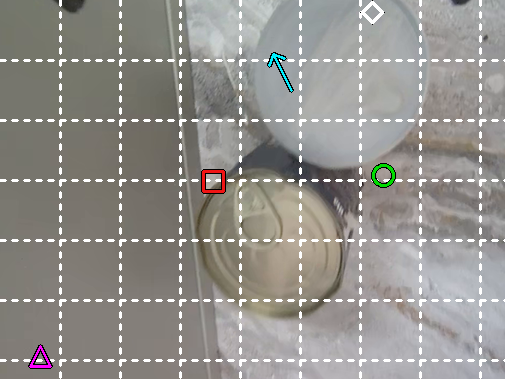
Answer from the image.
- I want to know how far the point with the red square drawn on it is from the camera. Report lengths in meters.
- 0.296 m
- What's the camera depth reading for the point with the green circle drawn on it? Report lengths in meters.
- 0.247 m
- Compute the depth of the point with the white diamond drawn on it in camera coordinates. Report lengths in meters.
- 0.141 m
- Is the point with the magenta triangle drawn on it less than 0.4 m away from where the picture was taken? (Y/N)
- Y
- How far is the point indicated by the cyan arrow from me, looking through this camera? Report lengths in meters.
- 0.161 m
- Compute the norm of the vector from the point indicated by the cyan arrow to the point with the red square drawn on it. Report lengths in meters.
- 0.149 m
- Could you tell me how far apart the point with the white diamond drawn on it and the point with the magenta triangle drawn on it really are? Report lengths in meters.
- 0.202 m
